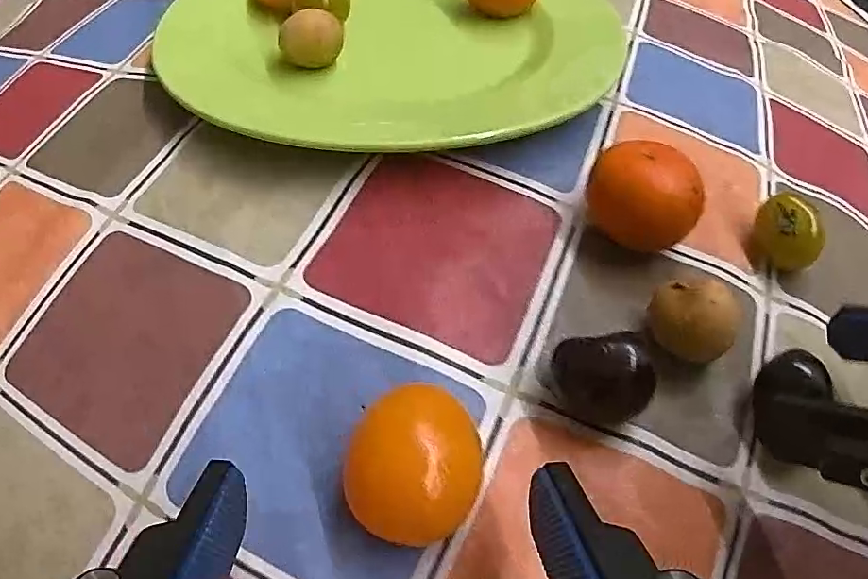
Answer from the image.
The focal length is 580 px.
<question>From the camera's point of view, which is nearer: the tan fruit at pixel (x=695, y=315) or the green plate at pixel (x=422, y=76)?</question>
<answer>tan fruit</answer>
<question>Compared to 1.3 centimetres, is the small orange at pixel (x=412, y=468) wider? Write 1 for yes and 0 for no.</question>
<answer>1</answer>
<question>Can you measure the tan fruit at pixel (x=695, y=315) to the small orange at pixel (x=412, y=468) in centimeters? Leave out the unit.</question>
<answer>9.0</answer>
